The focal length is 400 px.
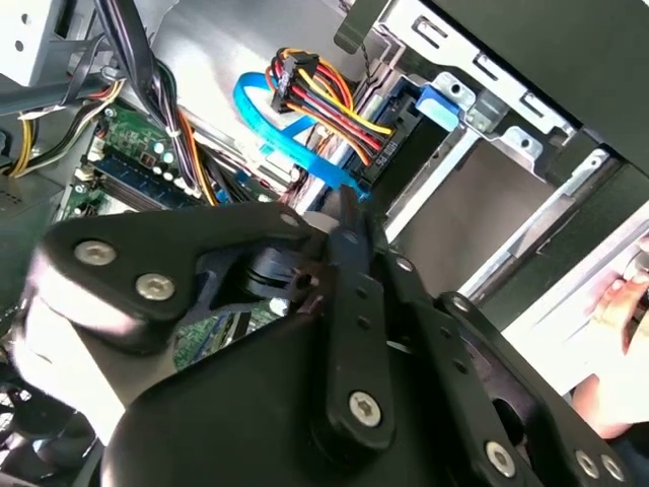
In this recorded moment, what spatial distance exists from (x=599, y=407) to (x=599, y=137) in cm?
40.7

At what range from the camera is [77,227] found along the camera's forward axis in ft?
0.254

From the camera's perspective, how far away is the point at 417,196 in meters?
0.171

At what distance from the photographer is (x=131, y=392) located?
6.5 centimetres

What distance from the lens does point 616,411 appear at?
1.332 ft

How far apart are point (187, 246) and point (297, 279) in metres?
0.039

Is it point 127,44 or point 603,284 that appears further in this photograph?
point 603,284

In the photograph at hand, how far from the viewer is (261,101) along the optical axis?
0.302 metres

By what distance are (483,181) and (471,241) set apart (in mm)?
47

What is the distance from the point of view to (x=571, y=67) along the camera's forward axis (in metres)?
0.130

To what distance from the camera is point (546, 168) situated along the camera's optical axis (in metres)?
0.154

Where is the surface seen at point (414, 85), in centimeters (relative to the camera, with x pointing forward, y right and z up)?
(15.8, 3.6, 6.1)

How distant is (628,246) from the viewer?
0.349m

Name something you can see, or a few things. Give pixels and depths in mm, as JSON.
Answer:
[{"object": "blue bracket", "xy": [439, 100], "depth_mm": 152}]

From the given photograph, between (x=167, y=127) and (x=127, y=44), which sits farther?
(x=167, y=127)

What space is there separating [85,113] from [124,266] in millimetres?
273

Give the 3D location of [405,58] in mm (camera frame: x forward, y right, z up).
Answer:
(170, 35, 77)

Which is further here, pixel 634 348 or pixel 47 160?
pixel 634 348
